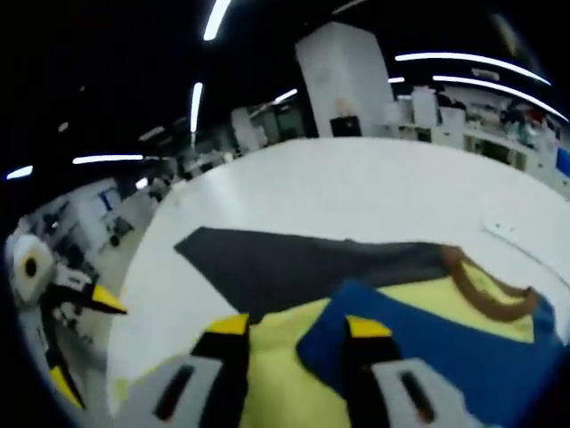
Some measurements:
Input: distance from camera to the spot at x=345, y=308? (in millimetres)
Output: Roughly 145 millimetres.
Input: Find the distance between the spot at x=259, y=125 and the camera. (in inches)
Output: The camera is 184.4 inches from the spot at x=259, y=125.
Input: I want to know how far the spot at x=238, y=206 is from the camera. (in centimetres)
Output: 44.5 centimetres from the camera.
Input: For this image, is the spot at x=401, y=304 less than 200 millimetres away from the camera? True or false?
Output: True.
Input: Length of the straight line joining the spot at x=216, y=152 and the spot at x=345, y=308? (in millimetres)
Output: It's about 5365 millimetres.
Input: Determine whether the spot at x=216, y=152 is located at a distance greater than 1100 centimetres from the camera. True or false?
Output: False.
